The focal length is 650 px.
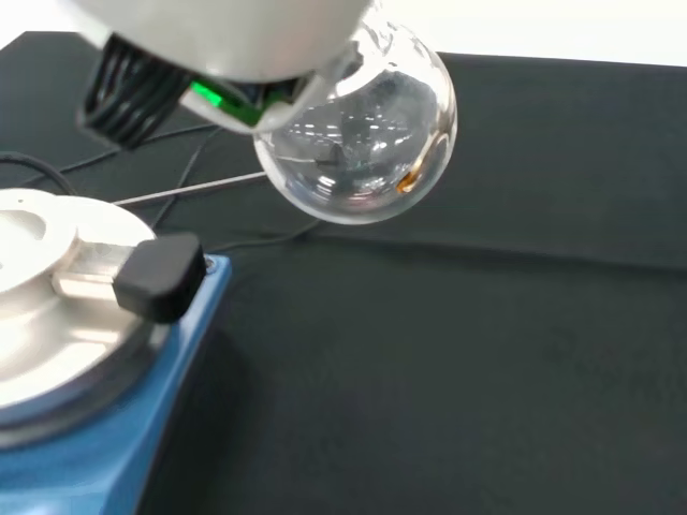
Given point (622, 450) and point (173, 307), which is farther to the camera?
point (622, 450)

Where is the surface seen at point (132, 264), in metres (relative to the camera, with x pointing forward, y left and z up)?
(0.281, 0.091, -0.003)

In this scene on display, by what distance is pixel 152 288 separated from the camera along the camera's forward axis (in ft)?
0.88

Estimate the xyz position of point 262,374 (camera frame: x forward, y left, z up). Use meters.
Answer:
(0.386, 0.049, -0.069)

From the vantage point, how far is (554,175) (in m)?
0.54

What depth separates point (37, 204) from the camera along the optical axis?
0.31 metres

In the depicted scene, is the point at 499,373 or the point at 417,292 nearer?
the point at 499,373

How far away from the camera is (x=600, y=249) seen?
466 millimetres

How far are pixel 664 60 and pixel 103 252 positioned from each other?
64.4 centimetres

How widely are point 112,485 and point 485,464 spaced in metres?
0.18

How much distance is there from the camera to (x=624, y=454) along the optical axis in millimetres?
342

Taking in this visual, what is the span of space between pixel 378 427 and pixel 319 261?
144 mm

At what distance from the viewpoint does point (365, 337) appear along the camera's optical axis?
407 mm

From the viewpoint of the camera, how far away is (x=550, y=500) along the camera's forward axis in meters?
0.32

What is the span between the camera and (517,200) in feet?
1.68

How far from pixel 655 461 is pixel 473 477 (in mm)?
94

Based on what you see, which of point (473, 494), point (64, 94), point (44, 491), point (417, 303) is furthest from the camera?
point (64, 94)

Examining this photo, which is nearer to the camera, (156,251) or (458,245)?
(156,251)

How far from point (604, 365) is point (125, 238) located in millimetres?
278

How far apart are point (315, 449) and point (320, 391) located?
1.49 inches

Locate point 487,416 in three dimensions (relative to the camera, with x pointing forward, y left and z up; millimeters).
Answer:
(360, -77, -87)

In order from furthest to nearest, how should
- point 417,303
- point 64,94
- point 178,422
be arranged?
1. point 64,94
2. point 417,303
3. point 178,422

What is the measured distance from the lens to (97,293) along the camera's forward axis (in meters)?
0.28
